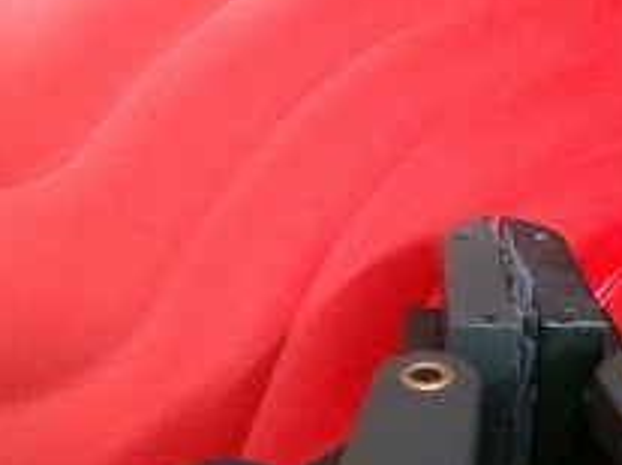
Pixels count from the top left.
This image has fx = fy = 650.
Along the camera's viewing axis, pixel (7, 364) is 9.1 centimetres out.
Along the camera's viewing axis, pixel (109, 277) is 9.7 centimetres out.
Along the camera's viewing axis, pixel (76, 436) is 9.3 centimetres out.
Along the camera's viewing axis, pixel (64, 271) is 9.5 centimetres out.
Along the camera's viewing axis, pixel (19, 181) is 9.5 centimetres out.
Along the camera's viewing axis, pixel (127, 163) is 10.0 centimetres out.
